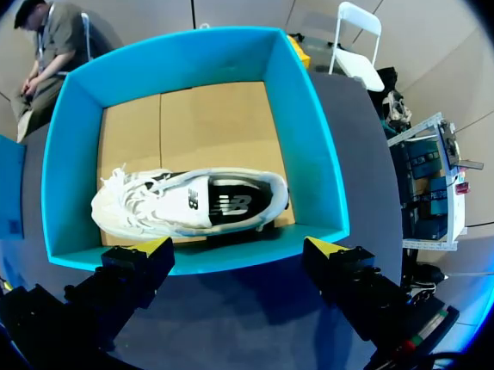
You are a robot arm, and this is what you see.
> Judging by the image, how wide do you think the shoe located at (206, 202) is (mm)? Reply in plain English.
68 mm wide.
> Find the distance between the shoe located at (206, 202) and the camera. Answer in mm. Reply in plain English.
The camera is 176 mm from the shoe located at (206, 202).
> Give me the direct distance from the black insole located at (232, 203) to the shoe located at (206, 202). Answer in mm. Reply in plain English.
Around 73 mm, point to point.
> What depth does the camera see the black insole located at (232, 203) at (mm)? Reply in plain English.
244 mm.
